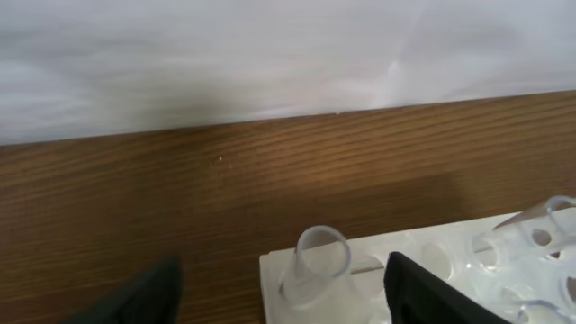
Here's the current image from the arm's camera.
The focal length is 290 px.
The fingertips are 119 millimeters off the table.
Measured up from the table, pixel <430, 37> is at 80 millimeters.
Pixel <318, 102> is 17 millimeters above the table.
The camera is 220 millimeters above the table.
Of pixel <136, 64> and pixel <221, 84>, pixel <221, 84> is lower.
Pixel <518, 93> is 0 millimeters above the table.
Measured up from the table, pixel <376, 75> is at 44 millimeters.
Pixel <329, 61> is 63 millimeters above the table.
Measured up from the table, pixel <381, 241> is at 90 millimeters.
